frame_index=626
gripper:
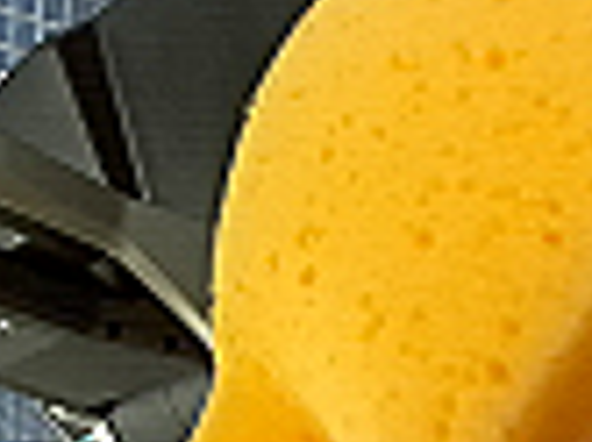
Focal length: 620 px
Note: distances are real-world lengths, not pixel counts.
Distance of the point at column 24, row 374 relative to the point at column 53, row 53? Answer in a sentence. The actual distance between the point at column 53, row 53 and the point at column 24, row 374 is close to 11.3 inches.
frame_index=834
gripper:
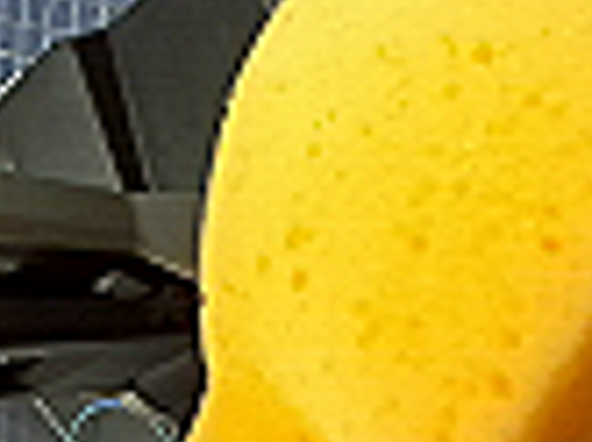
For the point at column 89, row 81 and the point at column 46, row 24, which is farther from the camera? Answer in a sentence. Of the point at column 89, row 81 and the point at column 46, row 24, the more distant from the viewpoint is the point at column 46, row 24.
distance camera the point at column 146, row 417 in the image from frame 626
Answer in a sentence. The photo places the point at column 146, row 417 in the image from frame 626 at a depth of 15.6 inches.
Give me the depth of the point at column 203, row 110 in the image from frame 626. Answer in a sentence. From where the picture was taken, the point at column 203, row 110 in the image from frame 626 is about 19.2 inches away.
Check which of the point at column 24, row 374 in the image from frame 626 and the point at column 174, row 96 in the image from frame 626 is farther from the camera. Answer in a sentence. Of the point at column 24, row 374 in the image from frame 626 and the point at column 174, row 96 in the image from frame 626, the camera is farther from the point at column 174, row 96 in the image from frame 626.
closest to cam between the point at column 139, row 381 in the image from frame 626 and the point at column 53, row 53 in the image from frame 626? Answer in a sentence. Out of the point at column 139, row 381 in the image from frame 626 and the point at column 53, row 53 in the image from frame 626, closest to the camera is the point at column 139, row 381 in the image from frame 626.
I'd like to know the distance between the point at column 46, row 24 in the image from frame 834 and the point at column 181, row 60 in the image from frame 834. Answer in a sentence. The distance separating the point at column 46, row 24 in the image from frame 834 and the point at column 181, row 60 in the image from frame 834 is roughly 19.8 inches.
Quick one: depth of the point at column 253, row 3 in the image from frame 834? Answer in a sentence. The point at column 253, row 3 in the image from frame 834 has a depth from the camera of 20.6 inches.
